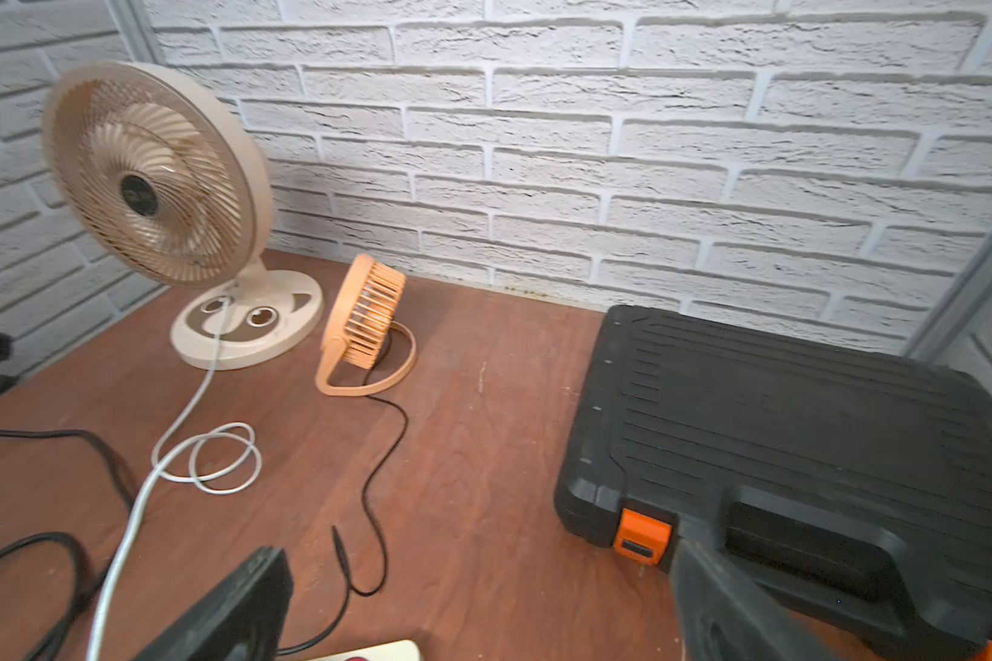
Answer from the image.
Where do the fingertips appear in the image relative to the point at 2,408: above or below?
below

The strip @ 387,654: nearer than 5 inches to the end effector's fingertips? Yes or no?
no

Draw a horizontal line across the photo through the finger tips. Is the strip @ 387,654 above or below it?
below

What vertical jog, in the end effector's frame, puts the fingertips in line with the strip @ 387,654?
9.4 inches down

